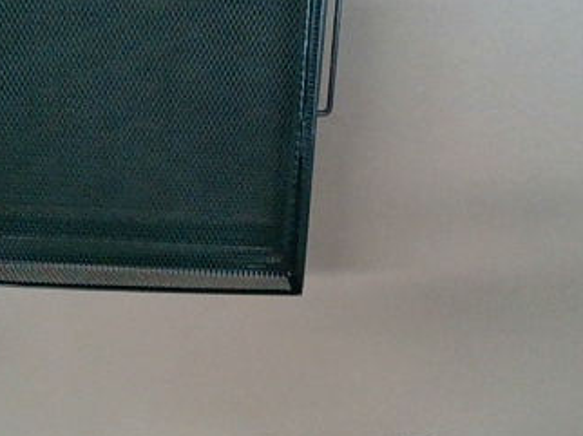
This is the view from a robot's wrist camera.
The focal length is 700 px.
Between the spot at pixel column 46, row 2 and the spot at pixel column 431, row 398, the object deeper in the scene is the spot at pixel column 431, row 398.
The camera sees the spot at pixel column 185, row 265 at a depth of 17.2 in.
The distance separating the spot at pixel column 46, row 2 and the spot at pixel column 239, row 205 is roughly 8.1 in.
The z-distance from the camera to the spot at pixel column 239, row 205 is 21.5 in.
The distance of the spot at pixel column 58, row 165 from the spot at pixel column 431, row 398 is about 14.5 in.
Measured from the camera, the spot at pixel column 334, row 47 is 20.4 in away.
